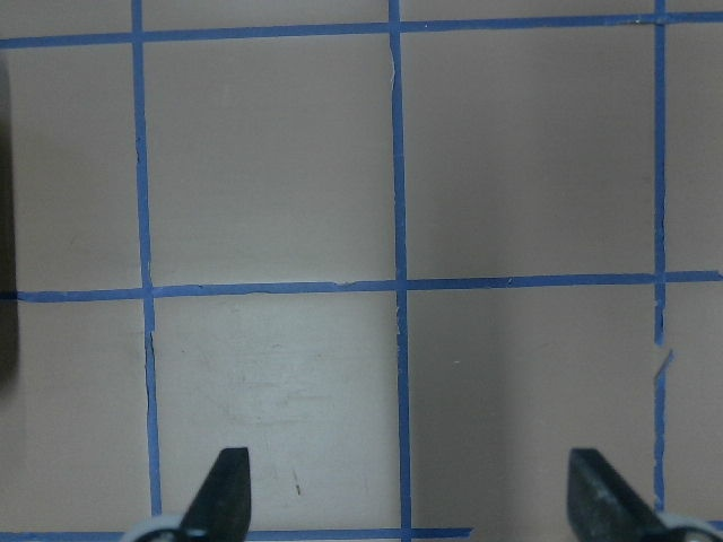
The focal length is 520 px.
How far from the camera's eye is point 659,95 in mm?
479

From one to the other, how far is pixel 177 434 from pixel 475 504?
29.1 centimetres

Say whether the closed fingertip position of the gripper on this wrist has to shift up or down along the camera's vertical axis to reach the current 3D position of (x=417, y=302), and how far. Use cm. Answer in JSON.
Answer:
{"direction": "up", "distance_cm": 2.9}

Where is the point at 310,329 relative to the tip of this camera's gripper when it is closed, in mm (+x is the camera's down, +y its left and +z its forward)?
(-3, 65, 332)

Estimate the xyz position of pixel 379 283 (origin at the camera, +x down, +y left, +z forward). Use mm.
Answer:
(13, -12, 490)

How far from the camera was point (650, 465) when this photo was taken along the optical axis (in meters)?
0.494

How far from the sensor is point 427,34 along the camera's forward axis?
18.87 inches

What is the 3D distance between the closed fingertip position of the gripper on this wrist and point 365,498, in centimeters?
37.4

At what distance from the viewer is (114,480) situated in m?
0.501

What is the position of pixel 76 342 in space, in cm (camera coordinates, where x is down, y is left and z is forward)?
(6.9, 27.6, 49.6)

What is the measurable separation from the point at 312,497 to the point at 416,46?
43.4 centimetres

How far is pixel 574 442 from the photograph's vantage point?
1.619ft

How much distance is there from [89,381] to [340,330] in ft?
0.801

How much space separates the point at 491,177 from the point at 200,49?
0.967 feet

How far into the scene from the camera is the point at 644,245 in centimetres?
48.6

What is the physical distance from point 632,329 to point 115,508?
1.709ft

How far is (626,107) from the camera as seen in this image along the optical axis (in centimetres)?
48.0

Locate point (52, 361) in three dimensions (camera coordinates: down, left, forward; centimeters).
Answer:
(8.8, 29.9, 49.7)

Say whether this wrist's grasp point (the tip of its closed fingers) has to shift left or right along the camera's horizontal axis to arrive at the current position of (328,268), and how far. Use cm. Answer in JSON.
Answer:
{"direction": "left", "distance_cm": 4.8}

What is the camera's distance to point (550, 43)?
1.568 feet

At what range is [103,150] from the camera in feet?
1.601

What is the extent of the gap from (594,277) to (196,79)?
16.28 inches
